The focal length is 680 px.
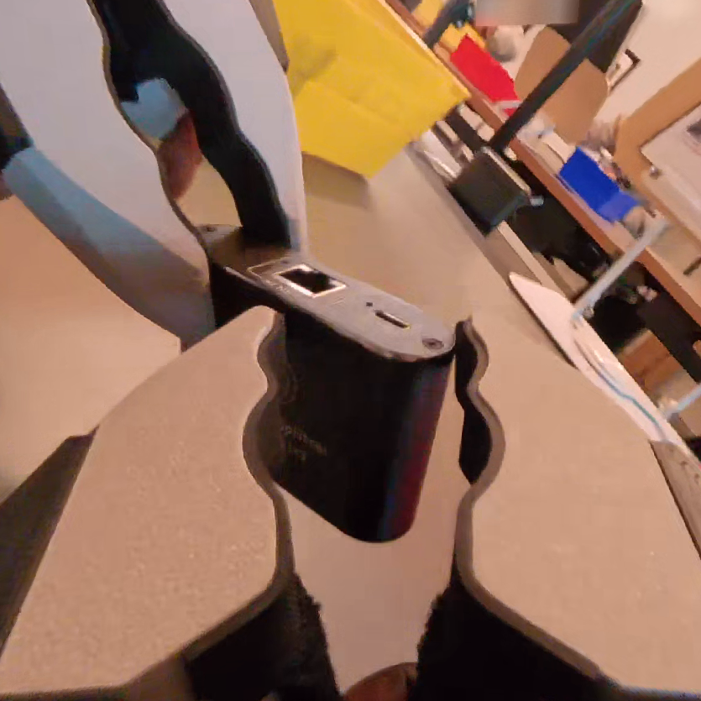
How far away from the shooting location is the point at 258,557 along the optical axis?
7.6 cm

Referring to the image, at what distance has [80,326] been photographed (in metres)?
0.22

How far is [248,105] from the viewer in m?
0.17

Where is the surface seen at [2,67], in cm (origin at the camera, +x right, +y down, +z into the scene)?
(-6.5, -5.3, 13.1)

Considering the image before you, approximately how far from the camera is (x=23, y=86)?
5.22 inches

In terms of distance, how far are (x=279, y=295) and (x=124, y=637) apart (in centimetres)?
8.6

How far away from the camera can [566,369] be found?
0.11 meters

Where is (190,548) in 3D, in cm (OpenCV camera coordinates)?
(-1.8, 2.3, 7.7)

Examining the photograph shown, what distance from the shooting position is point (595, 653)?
65mm

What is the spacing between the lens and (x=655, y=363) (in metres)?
2.74

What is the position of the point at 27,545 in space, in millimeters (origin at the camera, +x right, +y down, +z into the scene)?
(-36, 22, 78)

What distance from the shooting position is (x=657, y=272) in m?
1.76

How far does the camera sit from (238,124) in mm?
165
